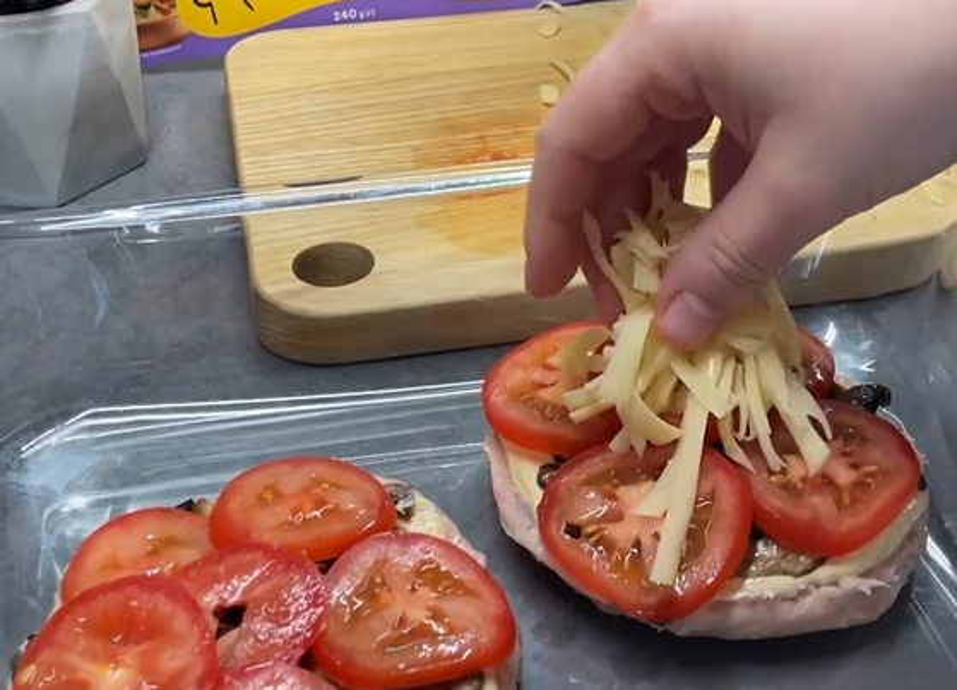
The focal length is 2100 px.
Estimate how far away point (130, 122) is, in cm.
79.8
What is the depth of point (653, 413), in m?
0.641
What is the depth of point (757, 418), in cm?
64.1
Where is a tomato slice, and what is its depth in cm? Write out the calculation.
Location: (632, 540)
Edges: (538, 516), (747, 547)
Apparent span = sqrt((747 - 538)**2 + (547 - 516)**2) = 211 px
Actual span ~ 6.4 cm
Depth = focal length * actual span / apparent span = 2100 * 6.4 / 211 = 63.7 cm
